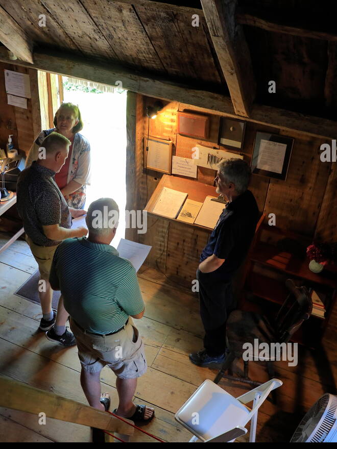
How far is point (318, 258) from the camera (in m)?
3.951
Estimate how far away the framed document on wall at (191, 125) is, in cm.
426.6
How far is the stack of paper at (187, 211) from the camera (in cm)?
440.2
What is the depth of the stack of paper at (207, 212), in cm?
434.0
